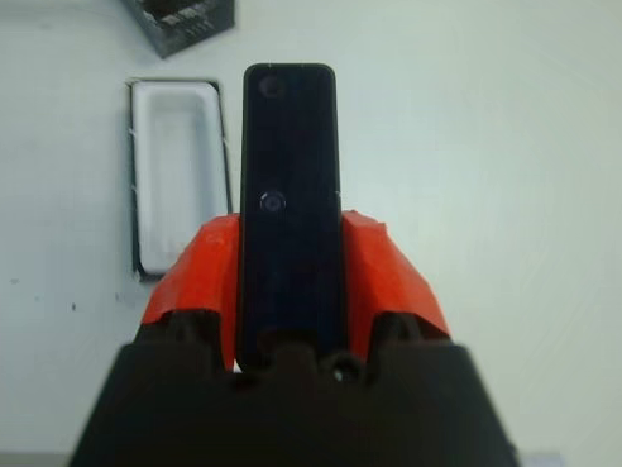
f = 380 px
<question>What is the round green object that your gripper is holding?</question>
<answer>The object in my gripper isn't round and green; it's a long, dark rectangular one.</answer>
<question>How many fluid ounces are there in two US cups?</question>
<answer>There are 16 US fluid ounces in two US cups.</answer>
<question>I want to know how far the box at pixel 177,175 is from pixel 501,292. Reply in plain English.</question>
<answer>approx 205 millimetres</answer>
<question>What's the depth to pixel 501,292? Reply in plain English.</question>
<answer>237 millimetres.</answer>
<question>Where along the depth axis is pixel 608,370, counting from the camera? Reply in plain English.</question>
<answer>Pixel 608,370 sits about 240 millimetres away.</answer>
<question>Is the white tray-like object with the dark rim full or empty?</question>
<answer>It looks empty.</answer>
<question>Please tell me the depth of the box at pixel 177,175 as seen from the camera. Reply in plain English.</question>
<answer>206 millimetres, roughly.</answer>
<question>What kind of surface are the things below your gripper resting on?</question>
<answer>A plain whitish surface</answer>
